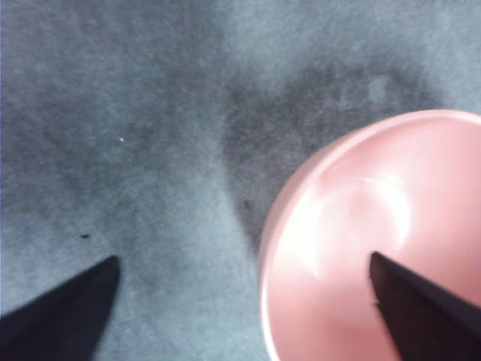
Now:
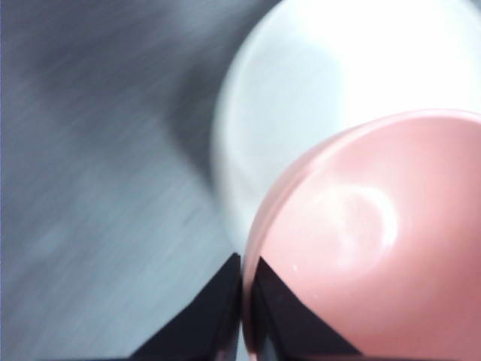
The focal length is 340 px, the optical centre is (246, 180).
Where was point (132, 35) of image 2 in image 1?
out of view
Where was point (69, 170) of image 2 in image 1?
[418, 20]
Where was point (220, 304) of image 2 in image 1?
on the gripper
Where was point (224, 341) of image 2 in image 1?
on the gripper
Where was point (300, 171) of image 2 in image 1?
moved
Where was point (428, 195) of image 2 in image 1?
out of view
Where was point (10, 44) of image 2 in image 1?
out of view
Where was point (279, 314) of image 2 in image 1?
on the gripper
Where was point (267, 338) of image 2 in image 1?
on the gripper
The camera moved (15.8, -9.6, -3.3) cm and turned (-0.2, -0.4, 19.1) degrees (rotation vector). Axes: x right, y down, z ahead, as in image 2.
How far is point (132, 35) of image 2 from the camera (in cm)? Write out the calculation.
Match in image 1: out of view, so can't triangulate
Depth ≈ 20.1 cm
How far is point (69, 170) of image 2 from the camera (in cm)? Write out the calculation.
Match in image 1: (418, 20)
Lens distortion: small
Corrected for the turn = (418, 20) rotated by (0.2, 0.4, -19.1) degrees = (359, -30)
Disparity in x = 359 - 69 = 290 px
Pixels from centre = 359 - 246 = 113 px
Depth = (focal length · move right - pixels from centre · move ahead) / disparity = (340 · 15.8 - 113 · (-3.3)) / 290 = (5372 - (-372.9)) / 290 = 5744.9 / 290 = 19.8 cm
